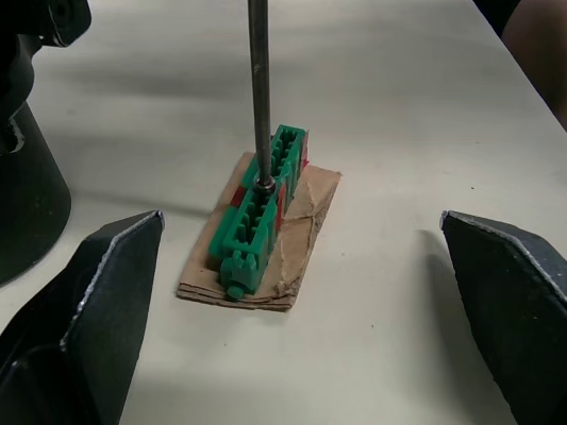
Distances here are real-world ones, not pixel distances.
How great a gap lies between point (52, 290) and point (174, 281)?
0.143 feet

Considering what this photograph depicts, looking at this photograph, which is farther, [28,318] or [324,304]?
[324,304]

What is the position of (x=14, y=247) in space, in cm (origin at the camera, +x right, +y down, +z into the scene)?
(-6.3, 0.8, 9.6)

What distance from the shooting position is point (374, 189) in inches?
5.03

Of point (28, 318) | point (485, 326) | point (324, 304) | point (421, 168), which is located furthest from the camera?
point (421, 168)

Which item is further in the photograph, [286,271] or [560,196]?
[560,196]

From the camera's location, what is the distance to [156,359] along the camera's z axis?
0.093 metres

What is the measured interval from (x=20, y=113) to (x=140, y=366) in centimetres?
6.0

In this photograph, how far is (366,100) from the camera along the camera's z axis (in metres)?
0.158

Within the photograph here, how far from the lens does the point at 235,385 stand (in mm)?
90

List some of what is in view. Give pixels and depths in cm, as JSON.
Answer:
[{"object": "small green ribbed block", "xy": [257, 210], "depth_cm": 9.7}]

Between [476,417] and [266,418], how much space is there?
42mm

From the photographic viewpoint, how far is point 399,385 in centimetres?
9.0

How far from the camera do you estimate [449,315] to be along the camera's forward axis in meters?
0.100

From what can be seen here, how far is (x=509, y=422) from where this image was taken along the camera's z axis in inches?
3.33

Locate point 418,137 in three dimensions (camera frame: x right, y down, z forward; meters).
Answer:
(0.046, -0.026, 0.143)

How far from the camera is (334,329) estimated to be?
98 millimetres

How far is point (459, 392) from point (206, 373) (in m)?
0.053
